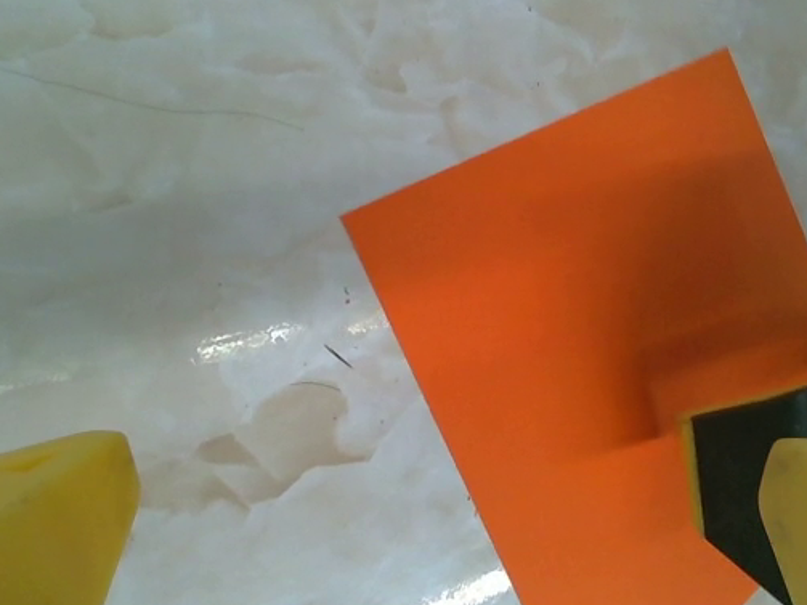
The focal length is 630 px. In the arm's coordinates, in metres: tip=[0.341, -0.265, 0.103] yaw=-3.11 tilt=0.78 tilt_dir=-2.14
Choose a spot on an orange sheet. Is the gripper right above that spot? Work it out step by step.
Orange sheet: pixel (607, 278)
Where the gripper would land: (289, 408)
Offset right in the image ≈ 0.109 m
Offset up in the image ≈ 0.041 m
Image right, in the arm's axes = (cos(yaw), sin(yaw)) = (cos(-3.11), sin(-3.11)) = (-1.000, -0.032)
Image up, in the arm's axes = (-sin(yaw), cos(yaw)) = (0.032, -1.000)
Move = offset right × image right + offset up × image up = 0.109 × (-1.000, -0.032) + 0.041 × (0.032, -1.000) = (-0.108, -0.044) m
Goal = tip + move = (0.341, -0.265) + (-0.108, -0.044) = (0.233, -0.309) m
Length of the move = √((-0.108)² + (-0.044)²) = 0.117 m
Lined up (within 0.02 m)? 0.117 ≥ 0.02, so no
